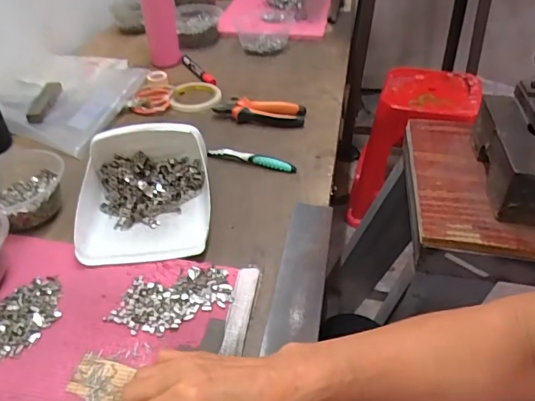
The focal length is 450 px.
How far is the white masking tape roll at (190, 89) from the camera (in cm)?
81.7
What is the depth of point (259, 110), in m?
0.730
